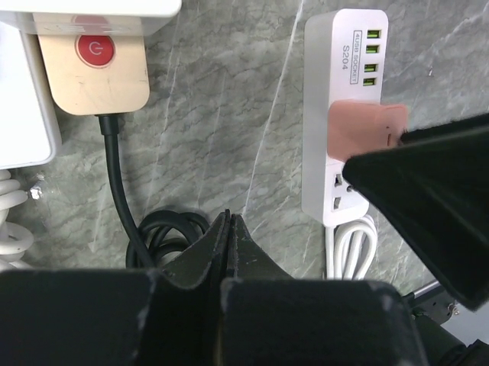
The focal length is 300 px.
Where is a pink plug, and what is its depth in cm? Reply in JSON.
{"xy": [362, 127], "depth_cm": 18.4}
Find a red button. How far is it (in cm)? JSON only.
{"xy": [95, 49], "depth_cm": 14.0}
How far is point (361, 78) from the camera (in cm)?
21.0
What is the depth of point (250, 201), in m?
0.241
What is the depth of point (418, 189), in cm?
12.3
